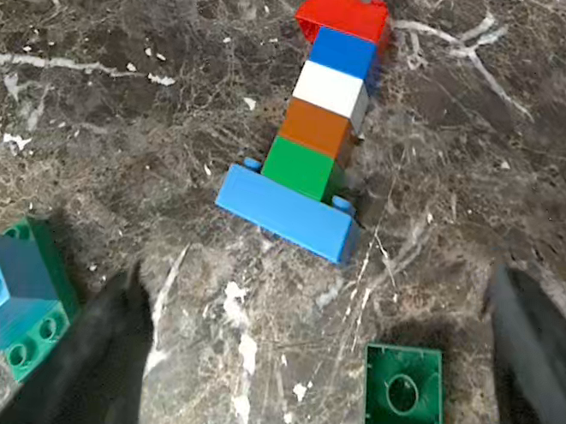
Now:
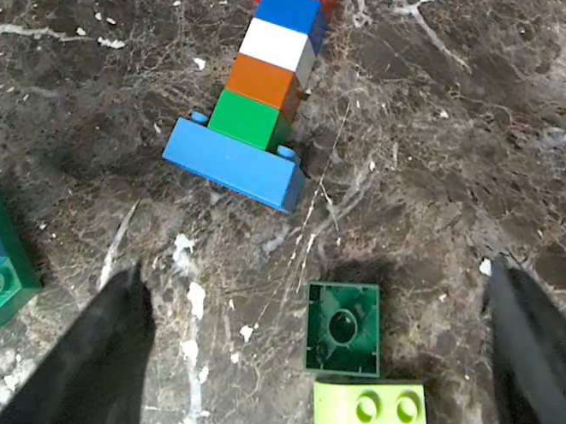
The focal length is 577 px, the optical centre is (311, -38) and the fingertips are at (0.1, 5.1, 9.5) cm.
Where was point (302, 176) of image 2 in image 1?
[357, 227]
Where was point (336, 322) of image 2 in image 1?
[396, 388]
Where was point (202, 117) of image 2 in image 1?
[254, 163]
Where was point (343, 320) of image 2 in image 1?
[403, 386]
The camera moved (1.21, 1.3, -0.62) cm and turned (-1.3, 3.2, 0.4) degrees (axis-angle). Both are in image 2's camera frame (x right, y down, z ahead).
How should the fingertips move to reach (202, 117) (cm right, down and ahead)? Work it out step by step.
In image 1: (254, 163)
Lens distortion: small, but non-square pixels can throw off triangulation
Depth ≈ 29.1 cm
Right of the camera ≈ -5.5 cm
Down from the camera ≈ 7.3 cm
From the fingertips = (right, down, depth) - fingertips = (-5.5, 7.3, 29.1) - (0.1, 5.1, 9.5) = (-5.6, 2.2, 19.6) cm
Would closing now pinch that exact spot? no
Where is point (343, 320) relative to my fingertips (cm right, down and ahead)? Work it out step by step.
In image 1: (403, 386)
Lens distortion: small, but non-square pixels can throw off triangulation
Depth ≈ 25.3 cm
Right of the camera ≈ 1.4 cm
Down from the camera ≈ 14.6 cm
From the fingertips = (right, down, depth) - fingertips = (1.4, 14.6, 25.3) - (0.1, 5.1, 9.5) = (1.3, 9.5, 15.8) cm
Would closing now pinch that exact spot? no
